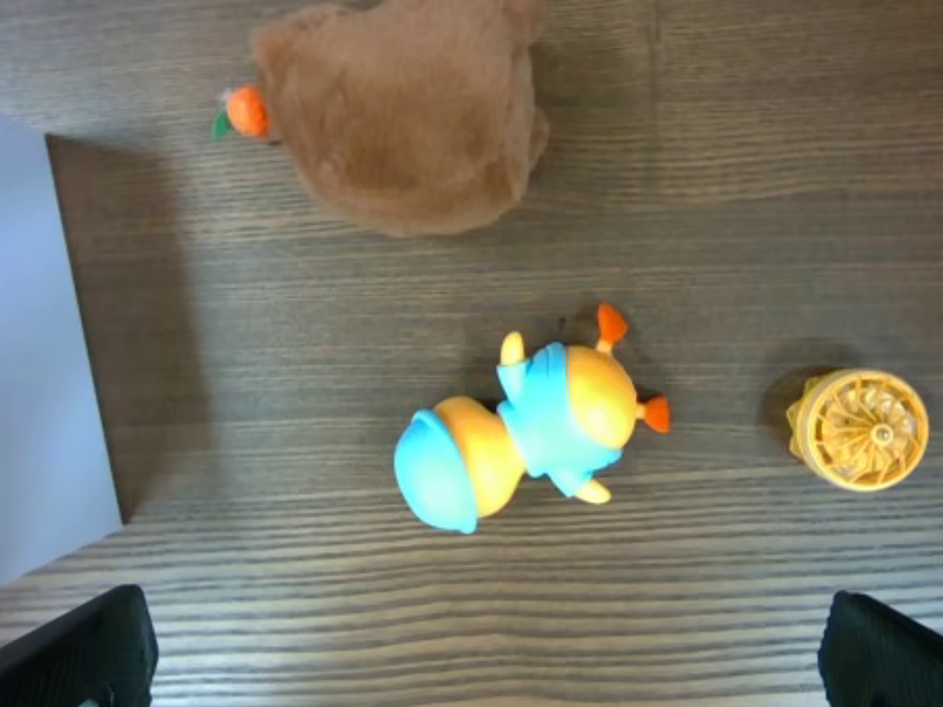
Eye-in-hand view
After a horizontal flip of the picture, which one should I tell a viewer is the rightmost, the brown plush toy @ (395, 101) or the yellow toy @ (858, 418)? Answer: the brown plush toy
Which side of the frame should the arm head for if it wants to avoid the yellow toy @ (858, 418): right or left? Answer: left
